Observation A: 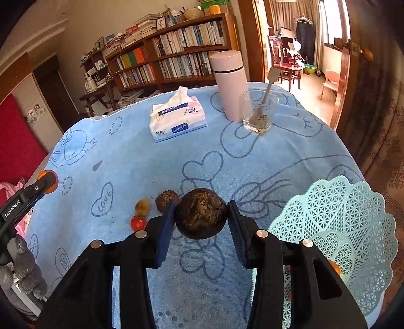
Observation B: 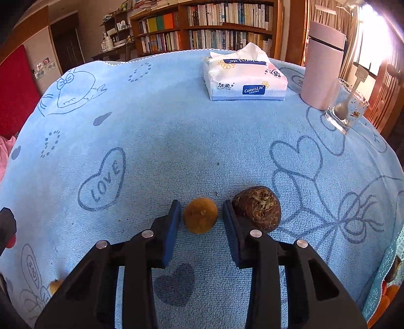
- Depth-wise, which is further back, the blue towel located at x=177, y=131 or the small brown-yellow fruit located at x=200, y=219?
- The blue towel
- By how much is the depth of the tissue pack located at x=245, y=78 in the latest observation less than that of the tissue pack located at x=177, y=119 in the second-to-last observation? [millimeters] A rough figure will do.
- 139 millimetres
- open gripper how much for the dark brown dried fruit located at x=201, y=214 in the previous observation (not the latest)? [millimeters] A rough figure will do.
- 40 millimetres
